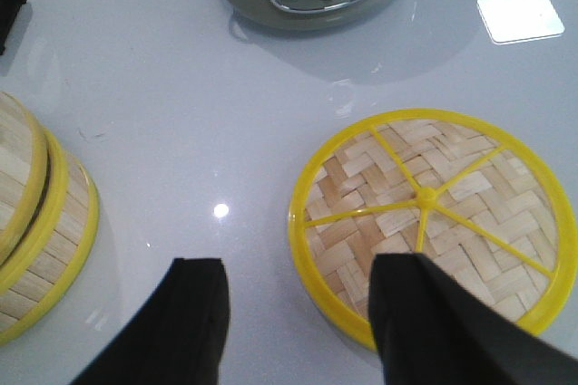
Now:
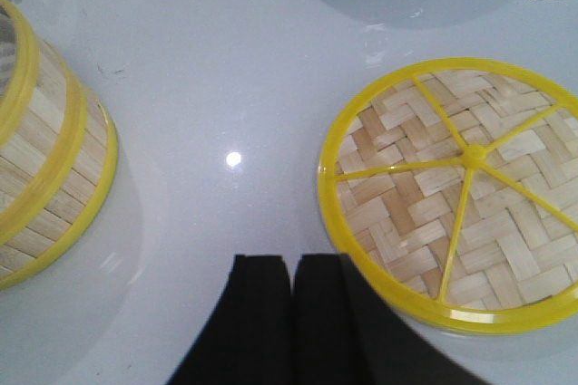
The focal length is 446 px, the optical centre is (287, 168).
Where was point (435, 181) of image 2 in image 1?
[393, 222]
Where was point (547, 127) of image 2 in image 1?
[492, 167]
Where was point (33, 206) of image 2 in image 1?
[16, 269]
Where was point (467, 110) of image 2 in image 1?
[419, 155]
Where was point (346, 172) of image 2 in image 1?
[313, 218]
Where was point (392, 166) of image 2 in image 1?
[355, 210]
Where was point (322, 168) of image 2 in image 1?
[292, 215]
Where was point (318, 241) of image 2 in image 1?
[291, 285]
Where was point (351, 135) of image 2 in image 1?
[317, 183]
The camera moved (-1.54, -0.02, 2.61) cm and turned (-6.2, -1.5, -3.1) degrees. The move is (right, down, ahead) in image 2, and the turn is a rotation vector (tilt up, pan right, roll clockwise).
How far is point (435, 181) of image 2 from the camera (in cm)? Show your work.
Same point in image 1: (393, 222)
Lens distortion: small
With the camera's turn undone = (393, 222) rotated by (6.2, 1.5, 3.1) degrees = (403, 180)
Shift in x = 403 - 435 = -32 px
Pixels from centre = 403 - 287 = 116 px
Depth = (focal length · move right - pixels from centre · move ahead) / shift = (446 · (-1.54) - 116 · 2.61) / (-32) = (-686.84 - 302.76) / (-32) = -989.6 / (-32) = 30.9 cm
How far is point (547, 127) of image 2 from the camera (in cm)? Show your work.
Same point in image 1: (492, 167)
Lens distortion: small
With the camera's turn undone = (492, 167) rotated by (6.2, 1.5, 3.1) degrees = (508, 130)
Shift in x = 508 - 547 = -39 px
Pixels from centre = 508 - 287 = 221 px
Depth = (focal length · move right - pixels from centre · move ahead) / shift = (446 · (-1.54) - 221 · 2.61) / (-39) = (-686.84 - 576.81) / (-39) = -1263.65 / (-39) = 32.4 cm
